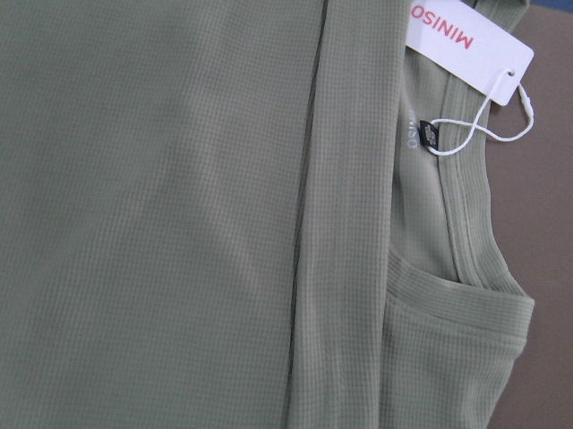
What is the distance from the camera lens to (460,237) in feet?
0.674

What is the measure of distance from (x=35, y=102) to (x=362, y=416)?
0.211 meters

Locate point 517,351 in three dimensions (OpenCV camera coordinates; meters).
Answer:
(0.109, 0.066, 0.195)

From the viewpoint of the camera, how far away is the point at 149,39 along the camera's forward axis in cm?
20.6

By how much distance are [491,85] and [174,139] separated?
169 millimetres

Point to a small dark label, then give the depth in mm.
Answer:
(430, 137), 211 mm

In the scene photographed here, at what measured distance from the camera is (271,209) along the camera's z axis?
19.9 cm

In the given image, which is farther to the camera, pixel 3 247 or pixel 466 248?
pixel 466 248

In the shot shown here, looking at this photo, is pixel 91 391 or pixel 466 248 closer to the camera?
pixel 91 391

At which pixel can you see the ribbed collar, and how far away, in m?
(456, 206), 0.208 m

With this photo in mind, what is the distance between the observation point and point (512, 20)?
0.767 feet

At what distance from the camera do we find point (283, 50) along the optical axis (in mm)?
213

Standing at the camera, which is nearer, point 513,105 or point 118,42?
point 118,42

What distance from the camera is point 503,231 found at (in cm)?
21.3

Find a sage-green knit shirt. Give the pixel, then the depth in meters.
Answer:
[151,224], 0.192 meters

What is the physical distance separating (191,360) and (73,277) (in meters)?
0.064

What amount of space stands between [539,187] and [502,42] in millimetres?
82

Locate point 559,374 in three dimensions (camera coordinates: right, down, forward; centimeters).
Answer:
(13.5, 8.0, 20.5)

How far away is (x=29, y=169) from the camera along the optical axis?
0.190 m

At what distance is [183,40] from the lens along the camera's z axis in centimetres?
20.8
